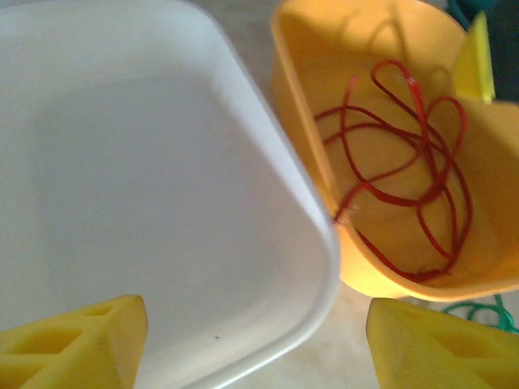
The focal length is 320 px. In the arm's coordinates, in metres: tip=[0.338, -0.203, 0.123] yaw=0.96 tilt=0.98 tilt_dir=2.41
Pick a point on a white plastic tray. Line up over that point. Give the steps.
White plastic tray: at (154, 181)
Going straight down, the gripper lands at: (223, 344)
Gap right in the picture ≈ -0.054 m
Gap up in the picture ≈ 0.104 m
Picture right, in the arm's axes = (cos(yaw), sin(yaw)) = (cos(0.96), sin(0.96)) = (0.574, 0.819)
Picture up, in the arm's axes = (-sin(yaw), cos(yaw)) = (-0.819, 0.574)
Move = gap right × picture right + gap up × picture up = -0.054 × (0.574, 0.819) + 0.104 × (-0.819, 0.574) = (-0.116, 0.015) m
New position = tip + move = (0.338, -0.203) + (-0.116, 0.015) = (0.222, -0.188) m
Distance to move = √((-0.116)² + 0.015²) = 0.117 m
Already lined up (within 0.02 m)? 0.117 ≥ 0.02, so no
